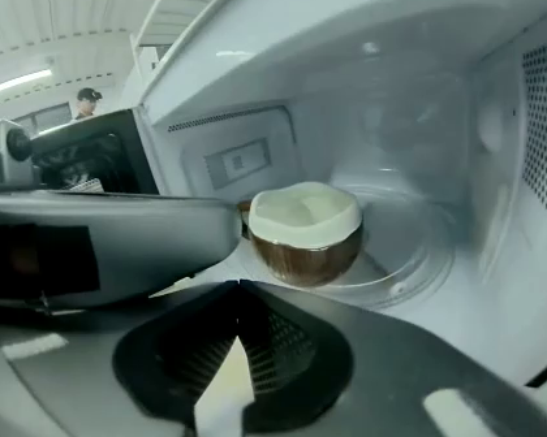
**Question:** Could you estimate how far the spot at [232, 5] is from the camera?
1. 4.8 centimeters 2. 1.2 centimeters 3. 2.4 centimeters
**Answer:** 1

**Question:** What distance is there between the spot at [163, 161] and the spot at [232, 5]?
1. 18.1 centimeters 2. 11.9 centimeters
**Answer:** 1

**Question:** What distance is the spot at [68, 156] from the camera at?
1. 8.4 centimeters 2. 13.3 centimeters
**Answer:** 2

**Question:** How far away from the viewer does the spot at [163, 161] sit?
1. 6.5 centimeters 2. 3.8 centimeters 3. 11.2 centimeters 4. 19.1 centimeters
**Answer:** 4

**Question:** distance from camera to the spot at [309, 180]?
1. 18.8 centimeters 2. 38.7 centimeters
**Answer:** 2

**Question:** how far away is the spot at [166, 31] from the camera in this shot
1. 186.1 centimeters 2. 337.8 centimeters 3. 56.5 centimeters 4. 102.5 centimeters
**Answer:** 4

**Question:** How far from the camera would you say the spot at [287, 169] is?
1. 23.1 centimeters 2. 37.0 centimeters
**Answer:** 2

